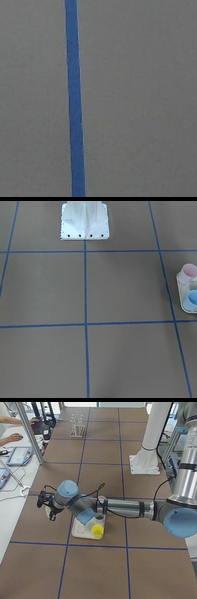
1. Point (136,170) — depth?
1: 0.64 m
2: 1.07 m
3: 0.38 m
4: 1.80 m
3
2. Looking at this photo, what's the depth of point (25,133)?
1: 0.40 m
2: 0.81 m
1
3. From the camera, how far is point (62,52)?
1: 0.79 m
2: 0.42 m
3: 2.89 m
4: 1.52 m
2
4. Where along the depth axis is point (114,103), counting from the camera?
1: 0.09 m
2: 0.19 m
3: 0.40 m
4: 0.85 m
3
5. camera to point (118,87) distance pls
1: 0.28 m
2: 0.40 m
2
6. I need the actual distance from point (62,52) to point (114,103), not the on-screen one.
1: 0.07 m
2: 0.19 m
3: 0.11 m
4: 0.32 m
1
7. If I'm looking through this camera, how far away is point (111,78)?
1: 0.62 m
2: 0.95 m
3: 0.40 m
3
